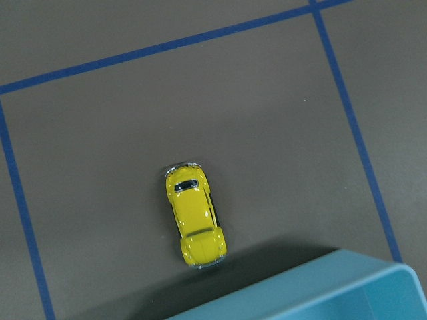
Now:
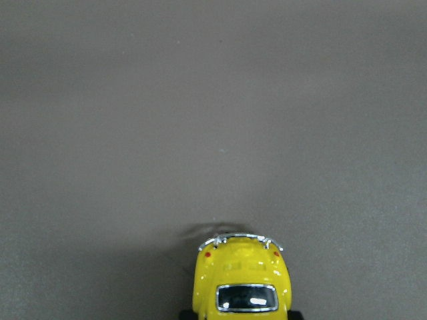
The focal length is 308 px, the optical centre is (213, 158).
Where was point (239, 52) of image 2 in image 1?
[197, 58]
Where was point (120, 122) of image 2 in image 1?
[131, 111]
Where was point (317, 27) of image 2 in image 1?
[244, 34]
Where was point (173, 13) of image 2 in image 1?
[153, 40]
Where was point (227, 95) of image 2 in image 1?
[193, 86]
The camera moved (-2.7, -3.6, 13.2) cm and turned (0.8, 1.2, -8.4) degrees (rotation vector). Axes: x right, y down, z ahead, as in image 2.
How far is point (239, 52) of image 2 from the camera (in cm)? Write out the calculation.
Same point in image 1: (197, 58)
Lens distortion: small
With the camera's turn undone = (197, 58) rotated by (-0.8, -1.2, 8.4) degrees = (205, 61)
Parallax in x = 205 - 239 = -34 px
Pixels from centre = 205 - 213 = -8 px
Depth = (focal length * move right - pixels from centre * move ahead) / parallax = (308 * (-2.7) - (-8) * 13.2) / (-34) = (-831.6 - (-105.6)) / (-34) = -726 / (-34) = 21.4 cm
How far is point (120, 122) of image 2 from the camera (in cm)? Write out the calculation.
Same point in image 1: (131, 111)
Lens distortion: small
With the camera's turn undone = (131, 111) rotated by (-0.8, -1.2, 8.4) degrees = (132, 103)
Parallax in y = 103 - 122 = -19 px
Pixels from centre = 103 - 158 = -55 px
Depth = (focal length * move down - pixels from centre * move ahead) / parallax = (308 * (-3.6) - (-55) * 13.2) / (-19) = (-1108.8 - (-726)) / (-19) = -382.8 / (-19) = 20.1 cm
